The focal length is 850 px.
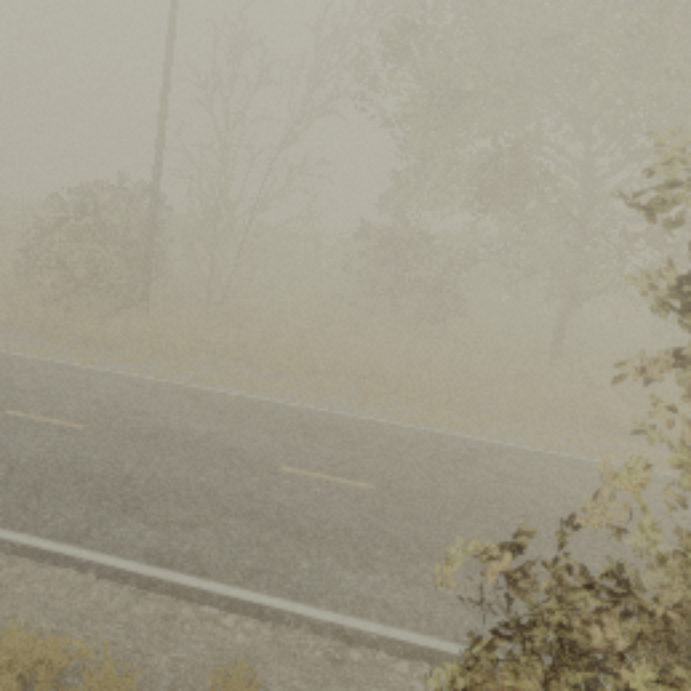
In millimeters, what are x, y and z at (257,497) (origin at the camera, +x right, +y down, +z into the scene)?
(-1411, 2195, 13365)

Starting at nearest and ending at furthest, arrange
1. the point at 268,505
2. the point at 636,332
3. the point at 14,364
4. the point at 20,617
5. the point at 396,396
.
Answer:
the point at 20,617, the point at 268,505, the point at 14,364, the point at 396,396, the point at 636,332

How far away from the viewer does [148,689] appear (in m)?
9.31

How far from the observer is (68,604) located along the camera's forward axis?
10.4 metres

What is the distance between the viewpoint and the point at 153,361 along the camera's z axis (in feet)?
65.5

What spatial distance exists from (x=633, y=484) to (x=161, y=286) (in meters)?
22.0

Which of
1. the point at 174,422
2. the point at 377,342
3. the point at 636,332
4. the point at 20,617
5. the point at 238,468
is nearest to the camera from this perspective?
the point at 20,617

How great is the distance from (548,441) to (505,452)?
1648 mm

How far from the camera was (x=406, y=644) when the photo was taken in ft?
35.4

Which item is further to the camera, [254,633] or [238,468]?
[238,468]

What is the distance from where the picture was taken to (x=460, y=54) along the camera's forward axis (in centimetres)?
2462

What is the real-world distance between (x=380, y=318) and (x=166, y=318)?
7.46m

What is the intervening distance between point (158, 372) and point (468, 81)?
9.68 m

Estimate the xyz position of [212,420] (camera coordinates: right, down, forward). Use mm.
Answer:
(-2550, 1325, 16158)

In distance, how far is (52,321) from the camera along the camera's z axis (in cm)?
2044

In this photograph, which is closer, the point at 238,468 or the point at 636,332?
the point at 238,468

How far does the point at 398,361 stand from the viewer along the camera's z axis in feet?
75.3

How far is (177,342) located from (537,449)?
8220 millimetres

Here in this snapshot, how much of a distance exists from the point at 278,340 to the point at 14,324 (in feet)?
22.8

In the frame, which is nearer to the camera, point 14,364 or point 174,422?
point 174,422

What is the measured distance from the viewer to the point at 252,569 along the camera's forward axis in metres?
11.5

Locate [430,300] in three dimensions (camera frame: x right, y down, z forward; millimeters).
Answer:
(2179, -1391, 24514)

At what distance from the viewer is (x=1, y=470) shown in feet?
41.9
